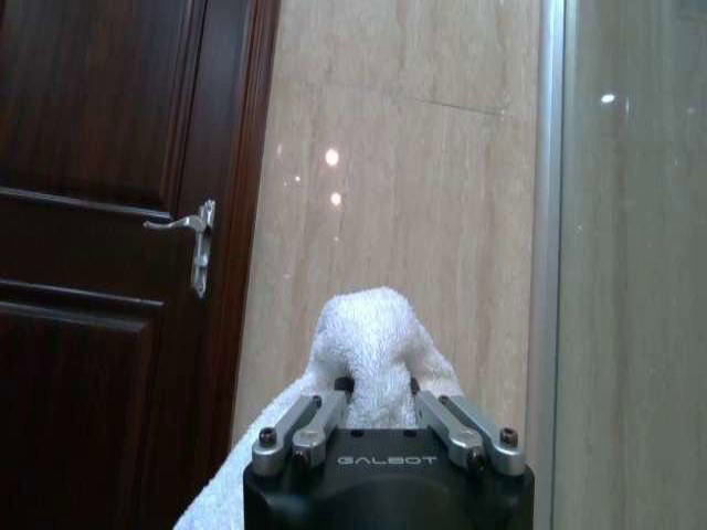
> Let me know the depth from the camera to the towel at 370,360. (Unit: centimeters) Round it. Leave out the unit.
18
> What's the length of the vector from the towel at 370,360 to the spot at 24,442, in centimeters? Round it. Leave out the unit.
83
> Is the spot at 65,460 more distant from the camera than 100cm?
Nope.
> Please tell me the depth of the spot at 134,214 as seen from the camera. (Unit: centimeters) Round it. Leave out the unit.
72
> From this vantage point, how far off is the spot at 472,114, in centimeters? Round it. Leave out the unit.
69
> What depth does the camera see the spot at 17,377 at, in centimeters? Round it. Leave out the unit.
68
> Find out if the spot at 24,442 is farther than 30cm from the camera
Yep.
